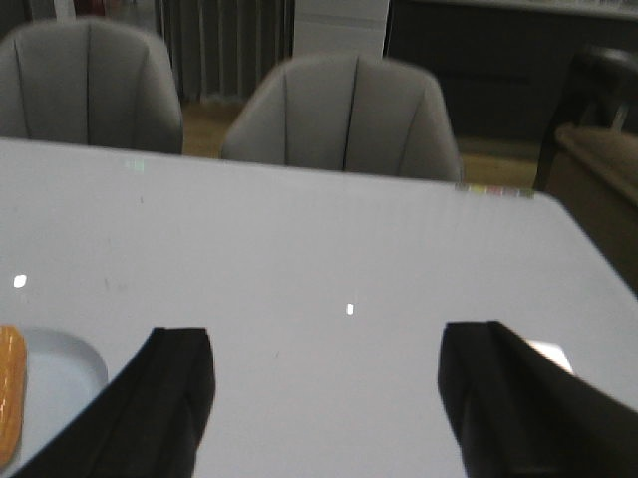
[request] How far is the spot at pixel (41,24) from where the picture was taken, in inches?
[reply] About 43.9 in
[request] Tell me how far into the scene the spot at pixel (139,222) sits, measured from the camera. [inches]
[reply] About 26.7 in
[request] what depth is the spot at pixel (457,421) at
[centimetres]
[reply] About 9.7 cm
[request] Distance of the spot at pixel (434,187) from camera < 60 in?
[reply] Yes
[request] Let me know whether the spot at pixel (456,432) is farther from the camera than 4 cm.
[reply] Yes
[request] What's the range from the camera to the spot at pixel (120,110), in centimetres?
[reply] About 113.5 cm
